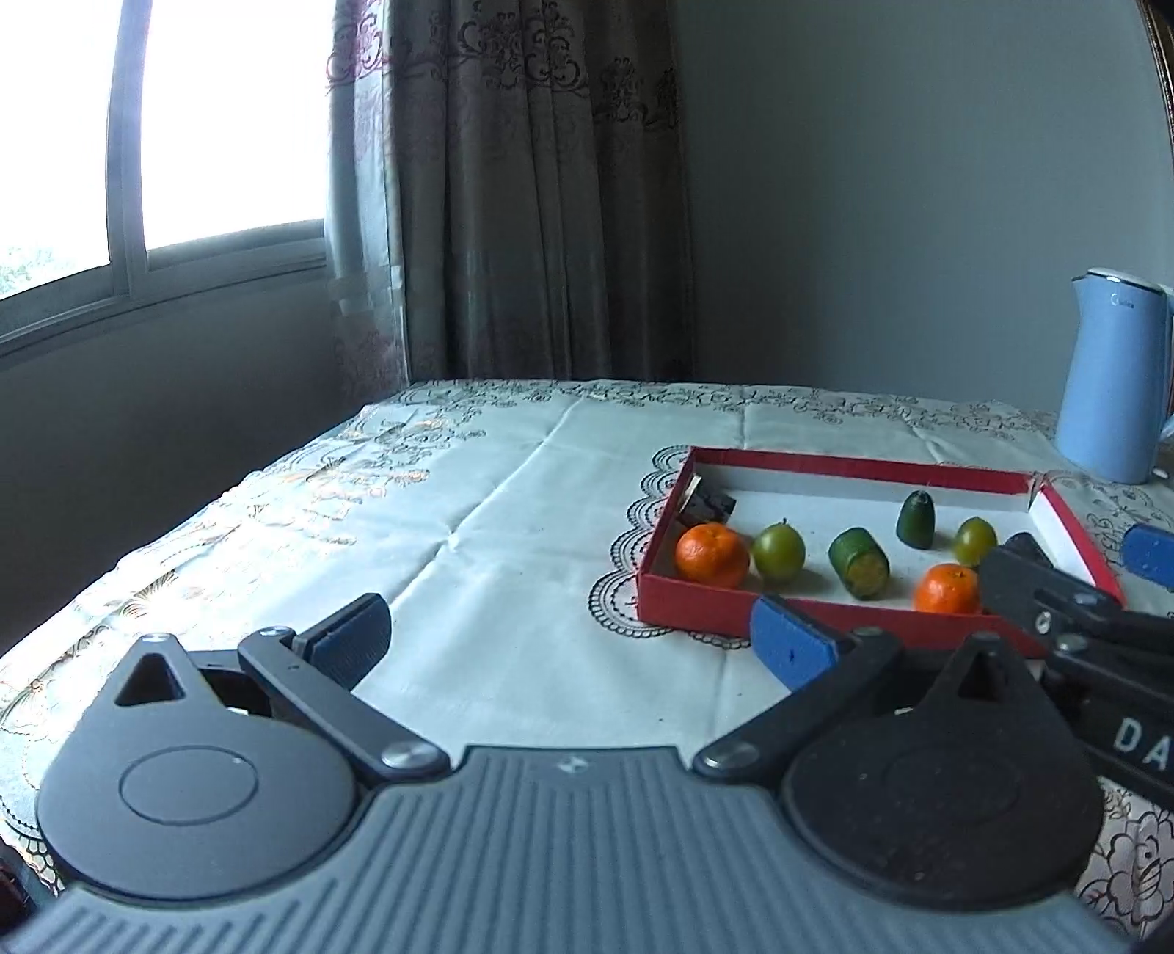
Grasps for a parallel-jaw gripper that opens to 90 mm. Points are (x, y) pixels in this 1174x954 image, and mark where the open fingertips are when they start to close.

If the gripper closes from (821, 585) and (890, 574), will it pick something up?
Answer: Yes

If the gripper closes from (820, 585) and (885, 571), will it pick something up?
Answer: Yes

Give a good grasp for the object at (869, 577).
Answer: [[808, 591], [895, 568]]

